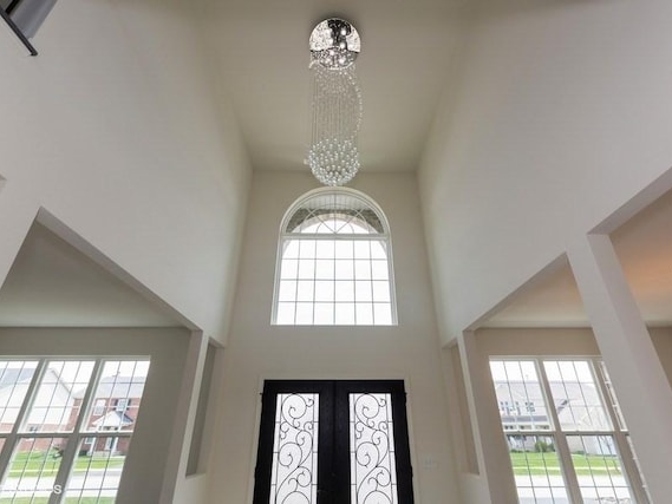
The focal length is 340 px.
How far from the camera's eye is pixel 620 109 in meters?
1.72

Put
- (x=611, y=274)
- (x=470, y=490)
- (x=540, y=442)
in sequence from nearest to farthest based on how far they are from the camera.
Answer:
(x=611, y=274) → (x=470, y=490) → (x=540, y=442)

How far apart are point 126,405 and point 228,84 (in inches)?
175

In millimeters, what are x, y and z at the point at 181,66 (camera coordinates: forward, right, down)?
(3252, -1497, -1795)

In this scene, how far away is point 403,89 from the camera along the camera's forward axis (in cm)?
451

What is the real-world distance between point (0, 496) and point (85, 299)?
107 inches

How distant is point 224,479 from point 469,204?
4196 millimetres

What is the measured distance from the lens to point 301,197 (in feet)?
18.7

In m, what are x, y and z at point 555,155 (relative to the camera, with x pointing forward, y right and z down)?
(2.26, 1.48, -0.66)

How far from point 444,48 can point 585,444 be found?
5275mm

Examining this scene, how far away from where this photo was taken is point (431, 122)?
5007 mm

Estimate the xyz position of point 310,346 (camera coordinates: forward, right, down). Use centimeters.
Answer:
(454, -35, 128)

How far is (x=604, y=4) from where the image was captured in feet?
6.13

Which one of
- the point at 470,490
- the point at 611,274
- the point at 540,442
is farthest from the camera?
the point at 540,442

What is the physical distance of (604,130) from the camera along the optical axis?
71.9 inches

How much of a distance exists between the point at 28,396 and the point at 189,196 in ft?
12.4

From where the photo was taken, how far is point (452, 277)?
4.20 metres

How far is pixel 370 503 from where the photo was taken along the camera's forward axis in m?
3.85

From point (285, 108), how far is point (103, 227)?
3.30m

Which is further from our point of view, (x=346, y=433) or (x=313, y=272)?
(x=313, y=272)

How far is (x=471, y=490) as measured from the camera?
353cm

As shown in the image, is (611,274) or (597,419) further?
(597,419)

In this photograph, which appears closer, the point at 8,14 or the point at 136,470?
the point at 8,14
